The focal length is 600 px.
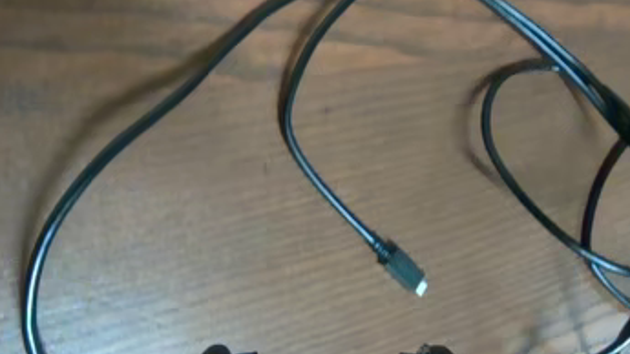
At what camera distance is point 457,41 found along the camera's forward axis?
296mm

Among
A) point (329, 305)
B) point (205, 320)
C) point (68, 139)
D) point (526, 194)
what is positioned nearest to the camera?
point (68, 139)

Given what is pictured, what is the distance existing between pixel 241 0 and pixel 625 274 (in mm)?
264

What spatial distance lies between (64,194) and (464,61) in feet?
0.65

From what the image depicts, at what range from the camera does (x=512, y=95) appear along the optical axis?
31.2cm

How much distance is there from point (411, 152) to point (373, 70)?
1.68 inches

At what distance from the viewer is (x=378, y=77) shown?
0.896 feet

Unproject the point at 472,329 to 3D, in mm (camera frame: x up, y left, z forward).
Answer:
(-75, -78, 293)

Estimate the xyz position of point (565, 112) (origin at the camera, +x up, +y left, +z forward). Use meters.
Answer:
(0.037, -0.142, 0.331)

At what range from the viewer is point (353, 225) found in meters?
0.26

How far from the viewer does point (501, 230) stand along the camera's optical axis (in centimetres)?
30.4

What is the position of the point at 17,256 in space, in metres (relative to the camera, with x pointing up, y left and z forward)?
(-0.027, 0.100, 0.202)

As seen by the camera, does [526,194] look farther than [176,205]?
Yes

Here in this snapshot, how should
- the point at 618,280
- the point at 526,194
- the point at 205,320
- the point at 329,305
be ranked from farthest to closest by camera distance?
the point at 618,280
the point at 526,194
the point at 329,305
the point at 205,320

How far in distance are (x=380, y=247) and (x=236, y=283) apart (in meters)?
0.07

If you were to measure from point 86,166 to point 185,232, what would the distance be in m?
0.05

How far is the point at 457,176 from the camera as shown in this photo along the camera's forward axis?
29.2cm

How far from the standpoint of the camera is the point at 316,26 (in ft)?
0.85

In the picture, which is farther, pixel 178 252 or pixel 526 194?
pixel 526 194

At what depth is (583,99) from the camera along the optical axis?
340mm

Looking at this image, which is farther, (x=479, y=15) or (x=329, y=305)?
(x=479, y=15)

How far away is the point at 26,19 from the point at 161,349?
0.13m

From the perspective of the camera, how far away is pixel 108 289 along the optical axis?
0.706 feet
